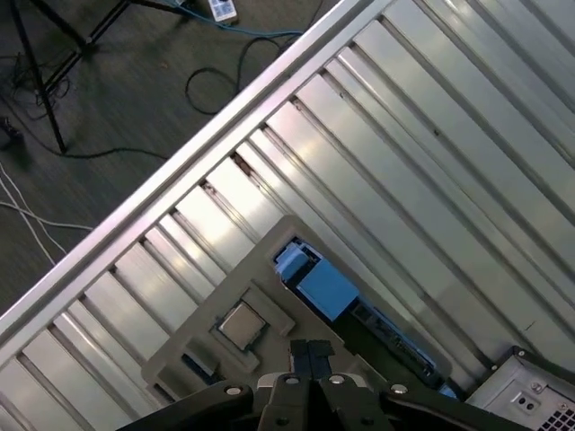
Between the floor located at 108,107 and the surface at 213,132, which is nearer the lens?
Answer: the surface at 213,132
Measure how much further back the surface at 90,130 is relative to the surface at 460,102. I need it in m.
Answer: 0.828 meters
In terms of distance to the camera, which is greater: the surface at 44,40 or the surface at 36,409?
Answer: the surface at 44,40
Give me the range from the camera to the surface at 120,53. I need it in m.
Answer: 1.184 meters
